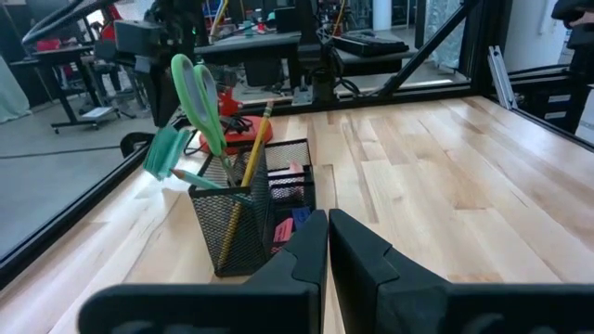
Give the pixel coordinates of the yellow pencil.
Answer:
(248,167)

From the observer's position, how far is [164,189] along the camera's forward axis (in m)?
0.463

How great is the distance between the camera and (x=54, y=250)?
367 millimetres

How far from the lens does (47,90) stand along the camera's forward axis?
367.5 cm

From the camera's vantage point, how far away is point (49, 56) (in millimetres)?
3105

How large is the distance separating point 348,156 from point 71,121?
3796mm

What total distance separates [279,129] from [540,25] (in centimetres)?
265.8

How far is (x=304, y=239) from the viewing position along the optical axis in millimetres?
79

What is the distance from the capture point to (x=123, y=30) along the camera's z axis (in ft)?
1.205

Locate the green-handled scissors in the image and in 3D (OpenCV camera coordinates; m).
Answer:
(200, 102), at (-0.097, -0.067, 0.296)

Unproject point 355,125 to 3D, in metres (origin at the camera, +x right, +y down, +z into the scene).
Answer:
(0.110, -0.088, 0.595)

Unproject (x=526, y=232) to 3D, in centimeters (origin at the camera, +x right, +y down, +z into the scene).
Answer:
(23.4, 6.4, 30.6)

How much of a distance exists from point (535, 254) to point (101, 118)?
3.886 metres

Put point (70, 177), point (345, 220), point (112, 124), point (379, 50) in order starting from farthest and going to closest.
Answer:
point (112, 124), point (70, 177), point (379, 50), point (345, 220)

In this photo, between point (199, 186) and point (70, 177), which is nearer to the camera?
point (199, 186)

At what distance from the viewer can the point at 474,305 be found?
0.035 meters

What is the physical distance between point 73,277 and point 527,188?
0.538m

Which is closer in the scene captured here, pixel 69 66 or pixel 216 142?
pixel 216 142

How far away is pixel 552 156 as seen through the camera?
426mm
